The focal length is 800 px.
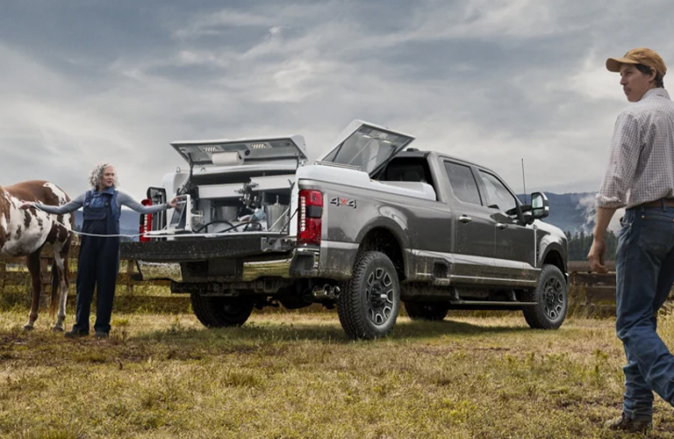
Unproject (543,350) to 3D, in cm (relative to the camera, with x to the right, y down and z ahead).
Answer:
(210, 134, 813)

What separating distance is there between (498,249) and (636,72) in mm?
6327

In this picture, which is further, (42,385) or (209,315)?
(209,315)

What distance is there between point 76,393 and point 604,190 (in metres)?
3.34

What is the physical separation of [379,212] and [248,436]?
4807 mm

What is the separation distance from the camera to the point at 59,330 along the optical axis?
32.4ft

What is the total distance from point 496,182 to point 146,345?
5.55m

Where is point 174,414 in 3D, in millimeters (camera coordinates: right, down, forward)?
(-887, 1064, 4352)

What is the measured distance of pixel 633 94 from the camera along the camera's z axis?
4.41 meters

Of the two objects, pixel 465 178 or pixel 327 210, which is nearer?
pixel 327 210

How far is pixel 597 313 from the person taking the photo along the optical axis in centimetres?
1570

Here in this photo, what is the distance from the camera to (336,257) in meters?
7.96

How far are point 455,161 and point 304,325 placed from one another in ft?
10.7

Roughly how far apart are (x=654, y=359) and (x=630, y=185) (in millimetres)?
910

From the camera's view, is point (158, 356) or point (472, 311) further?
point (472, 311)

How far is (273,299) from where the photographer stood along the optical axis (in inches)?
366

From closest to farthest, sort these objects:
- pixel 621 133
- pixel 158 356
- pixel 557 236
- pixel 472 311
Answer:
pixel 621 133
pixel 158 356
pixel 557 236
pixel 472 311

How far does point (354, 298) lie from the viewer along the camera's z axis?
823cm

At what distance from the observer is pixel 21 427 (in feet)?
13.3

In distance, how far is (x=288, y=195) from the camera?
29.0 feet

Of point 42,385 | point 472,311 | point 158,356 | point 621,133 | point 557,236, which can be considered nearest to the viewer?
point 621,133

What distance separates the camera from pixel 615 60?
440 cm

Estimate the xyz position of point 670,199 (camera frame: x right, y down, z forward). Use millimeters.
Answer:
(1772, -105, 4238)
